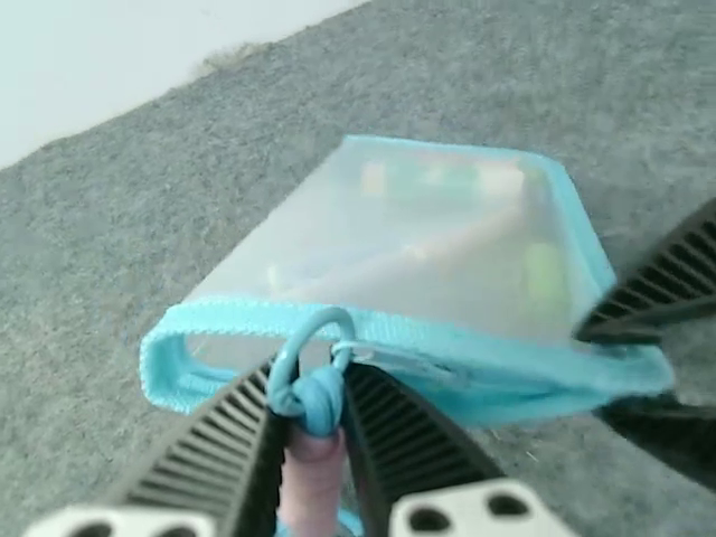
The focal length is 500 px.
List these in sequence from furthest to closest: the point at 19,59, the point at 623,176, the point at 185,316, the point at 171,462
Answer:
the point at 19,59 > the point at 623,176 > the point at 185,316 > the point at 171,462

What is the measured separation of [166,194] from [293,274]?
0.123 metres

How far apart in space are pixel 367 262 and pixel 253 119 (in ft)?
0.510

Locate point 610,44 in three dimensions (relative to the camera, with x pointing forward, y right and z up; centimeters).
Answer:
(29.0, 14.5, 13.1)

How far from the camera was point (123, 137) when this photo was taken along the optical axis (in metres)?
0.359

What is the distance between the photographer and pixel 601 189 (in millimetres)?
244

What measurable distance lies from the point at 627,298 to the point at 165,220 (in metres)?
0.258

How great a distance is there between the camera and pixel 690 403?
0.188 metres

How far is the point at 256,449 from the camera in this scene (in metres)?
0.093

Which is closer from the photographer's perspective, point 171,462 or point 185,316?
point 171,462

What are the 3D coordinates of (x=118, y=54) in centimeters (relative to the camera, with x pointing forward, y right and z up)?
(34.5, -16.3, 14.8)

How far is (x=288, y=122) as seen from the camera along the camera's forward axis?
0.326 meters

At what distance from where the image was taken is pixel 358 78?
0.331 metres

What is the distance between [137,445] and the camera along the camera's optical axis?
0.773ft

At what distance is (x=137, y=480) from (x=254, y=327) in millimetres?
60

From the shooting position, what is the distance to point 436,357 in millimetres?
136

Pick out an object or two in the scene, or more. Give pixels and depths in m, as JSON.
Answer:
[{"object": "pouch", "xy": [426, 245], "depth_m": 0.235}]

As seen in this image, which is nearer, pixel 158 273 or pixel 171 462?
pixel 171 462
